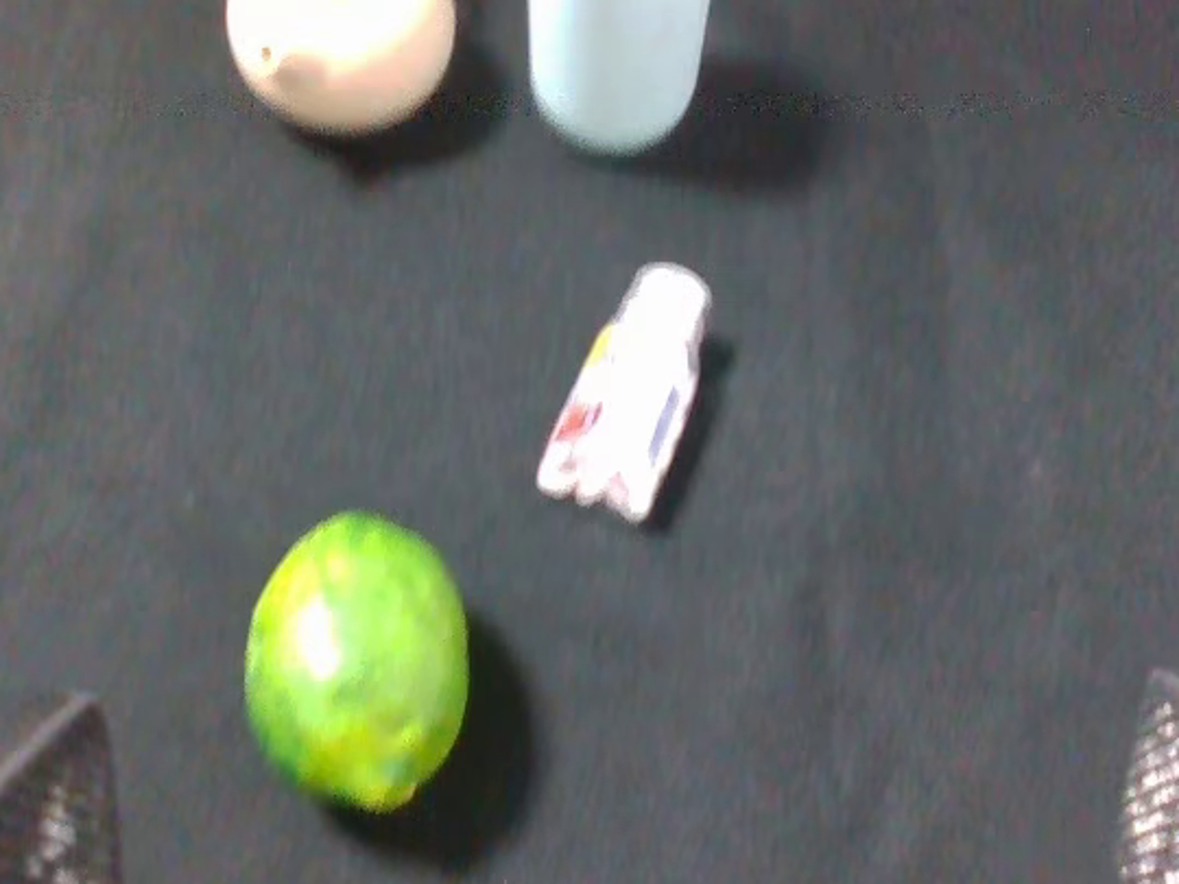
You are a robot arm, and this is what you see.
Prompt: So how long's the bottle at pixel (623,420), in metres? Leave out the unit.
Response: 0.091

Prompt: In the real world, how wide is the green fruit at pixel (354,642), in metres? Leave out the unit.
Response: 0.063

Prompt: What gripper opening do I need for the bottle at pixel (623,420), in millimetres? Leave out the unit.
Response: 40

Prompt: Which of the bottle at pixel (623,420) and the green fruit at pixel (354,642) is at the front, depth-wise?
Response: green fruit

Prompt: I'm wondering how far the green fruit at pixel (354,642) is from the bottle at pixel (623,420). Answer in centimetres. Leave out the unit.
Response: 12.0

